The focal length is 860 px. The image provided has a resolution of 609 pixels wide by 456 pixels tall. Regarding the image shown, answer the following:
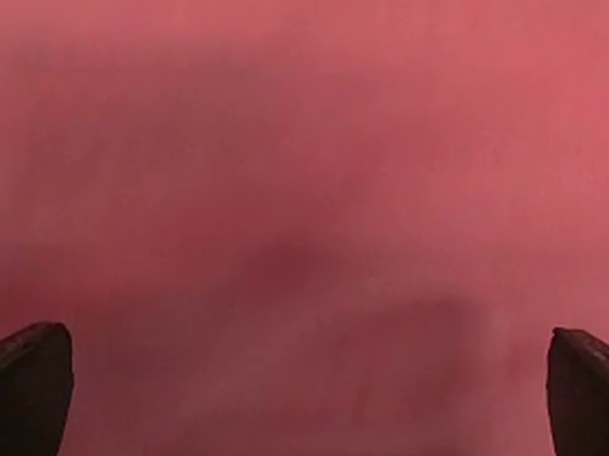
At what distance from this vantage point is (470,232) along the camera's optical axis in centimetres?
17.7

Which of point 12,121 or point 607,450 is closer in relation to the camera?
point 607,450

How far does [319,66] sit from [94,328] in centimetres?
6.9

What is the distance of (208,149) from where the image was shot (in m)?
0.17

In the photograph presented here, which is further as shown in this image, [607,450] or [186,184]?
[186,184]

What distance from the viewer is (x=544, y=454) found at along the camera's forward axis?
0.19m

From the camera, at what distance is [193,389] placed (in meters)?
0.18

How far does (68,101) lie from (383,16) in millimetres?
63

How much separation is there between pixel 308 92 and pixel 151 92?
30 mm

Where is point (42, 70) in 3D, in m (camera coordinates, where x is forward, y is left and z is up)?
(0.164, 0.049, 0.030)

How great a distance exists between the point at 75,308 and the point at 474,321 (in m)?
0.08

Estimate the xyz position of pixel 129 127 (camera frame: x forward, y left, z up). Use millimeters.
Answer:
(167, 34, 19)

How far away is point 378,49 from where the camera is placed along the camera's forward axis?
0.17 m

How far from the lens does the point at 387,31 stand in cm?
16.9

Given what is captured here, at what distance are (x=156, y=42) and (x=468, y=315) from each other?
8.4 centimetres

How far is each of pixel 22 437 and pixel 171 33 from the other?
0.08 m

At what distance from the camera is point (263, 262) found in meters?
0.17

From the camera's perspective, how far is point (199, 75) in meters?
0.17

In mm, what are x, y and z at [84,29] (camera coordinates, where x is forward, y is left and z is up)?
(164, 41, 37)

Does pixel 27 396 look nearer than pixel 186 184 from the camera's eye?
Yes

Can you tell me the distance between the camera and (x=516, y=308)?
0.18 meters
